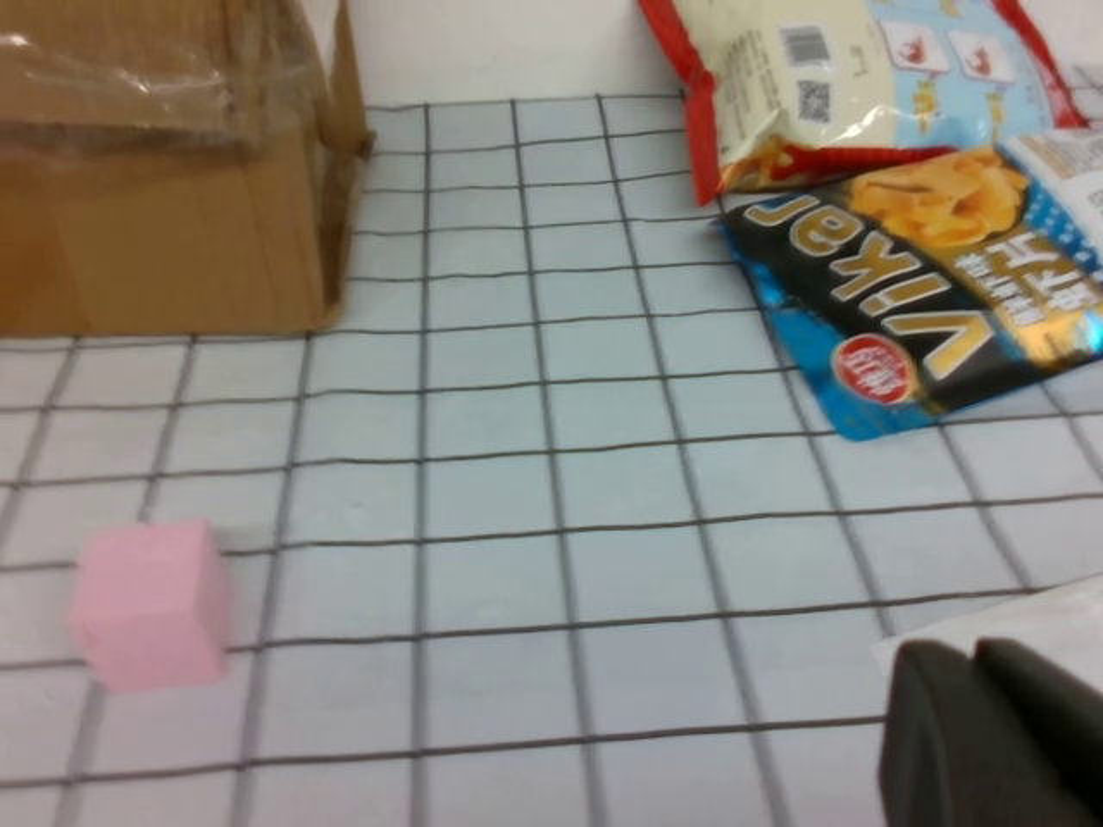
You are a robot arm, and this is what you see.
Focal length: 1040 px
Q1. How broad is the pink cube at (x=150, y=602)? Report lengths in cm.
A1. 4.8 centimeters

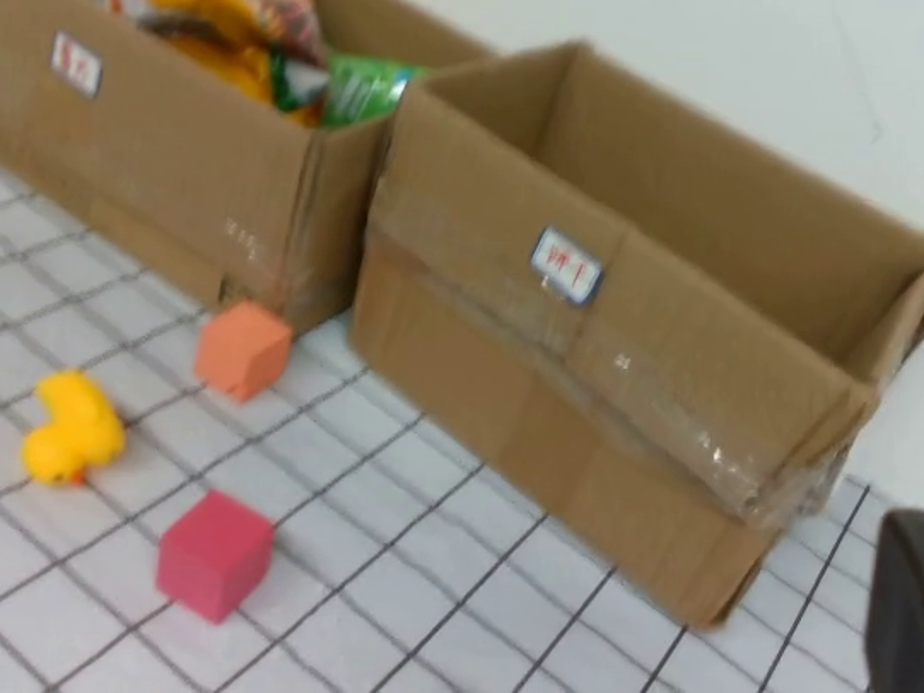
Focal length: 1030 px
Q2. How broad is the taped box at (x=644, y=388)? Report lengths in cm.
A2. 27.9 centimeters

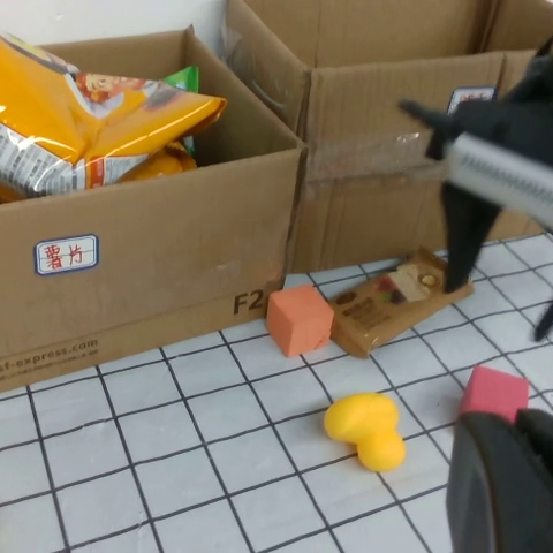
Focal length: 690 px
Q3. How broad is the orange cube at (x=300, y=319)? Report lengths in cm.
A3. 5.0 centimeters

